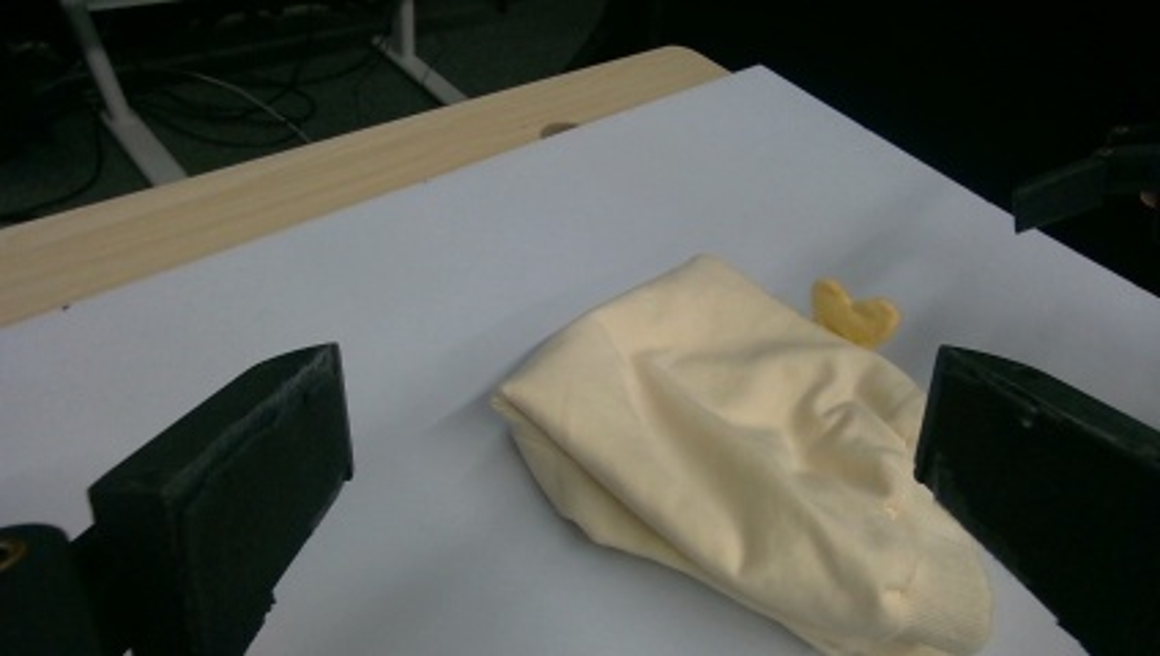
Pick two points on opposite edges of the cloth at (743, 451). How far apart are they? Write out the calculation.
Physical span ≈ 19.7 cm
Edge pixels: (554, 338), (992, 601)
Span in the image = √((992 - 554)² + (601 - 338)²) = 511 px
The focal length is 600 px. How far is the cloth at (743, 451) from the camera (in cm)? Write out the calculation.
Distance = focal length · physical span / span in the image = 600 · 19.7 / 511 = 23.1 cm
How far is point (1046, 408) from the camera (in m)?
0.07
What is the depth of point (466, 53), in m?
1.92
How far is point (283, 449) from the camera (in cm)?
7.0
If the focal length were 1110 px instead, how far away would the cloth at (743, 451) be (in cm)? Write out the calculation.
Distance = focal length · physical span / span in the image = 1110 · 19.7 / 511 = 42.8 cm
